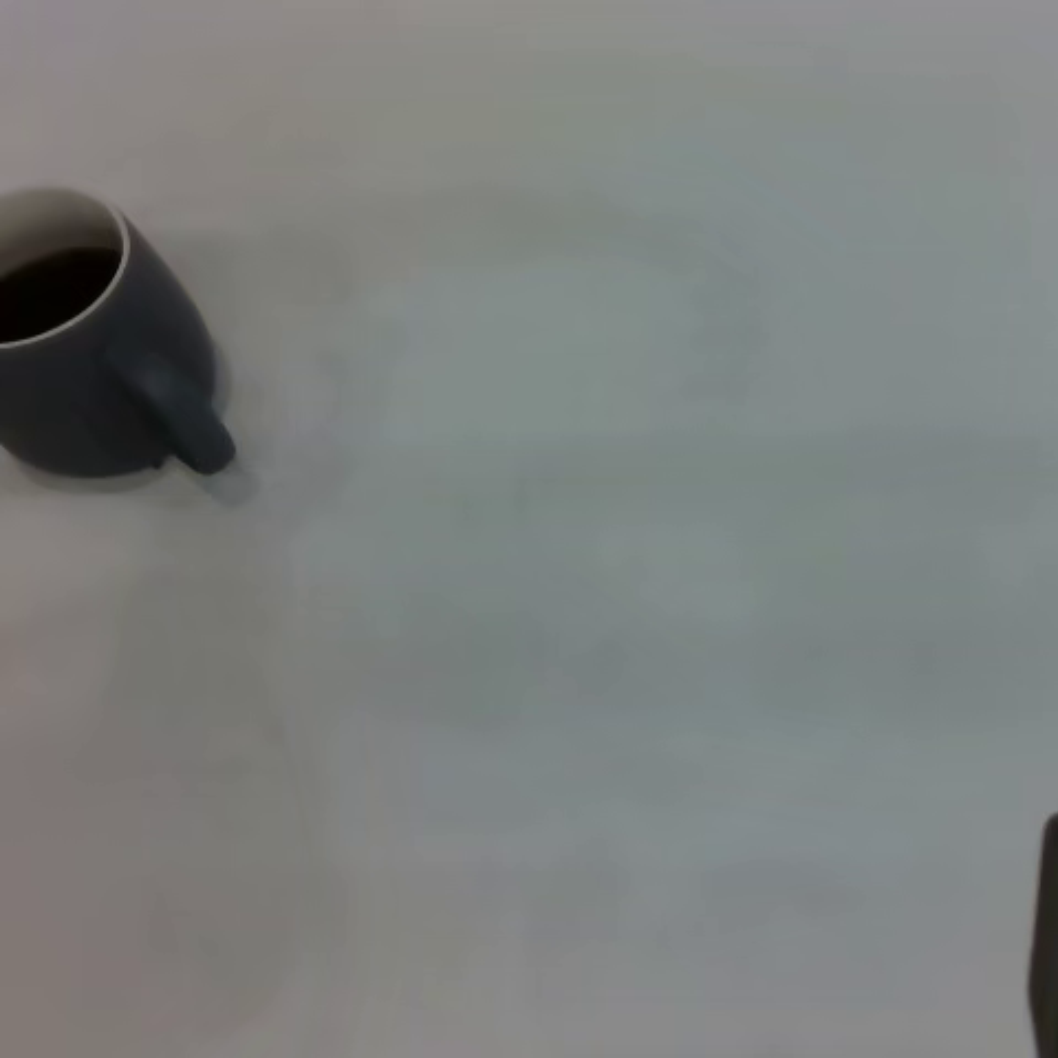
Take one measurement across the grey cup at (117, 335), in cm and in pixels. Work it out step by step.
Actual size ≈ 10.5 cm
Endpoints: (117, 212), (117, 474)
Apparent size = 474 - 212 = 262 px
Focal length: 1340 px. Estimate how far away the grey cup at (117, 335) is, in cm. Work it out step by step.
Depth = focal length * actual size / apparent size = 1340 * 10.5 / 262 = 53.7 cm
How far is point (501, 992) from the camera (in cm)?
45.7
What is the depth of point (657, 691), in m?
0.513
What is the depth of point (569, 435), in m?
0.570
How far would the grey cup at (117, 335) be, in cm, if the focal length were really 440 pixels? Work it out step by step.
Depth = focal length * actual size / apparent size = 440 * 10.5 / 262 = 17.6 cm
